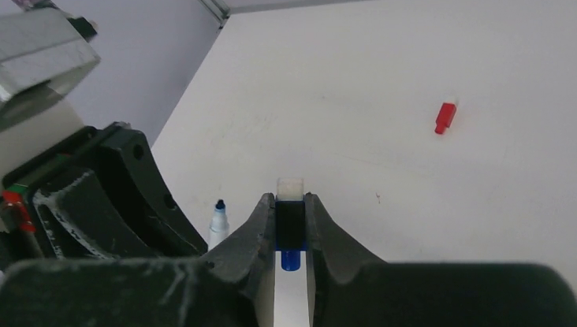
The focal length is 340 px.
**What distance separates the spot at x=125, y=230 from the camera?
A: 0.15 m B: 0.09 m**
A

**How far is the spot at x=482, y=57 from me, looking through this camera?
A: 0.37 m B: 0.20 m C: 0.11 m**
A

**The spot at x=482, y=57 is how far from the spot at x=120, y=6?
A: 0.22 m B: 0.64 m C: 0.37 m D: 1.10 m**
B

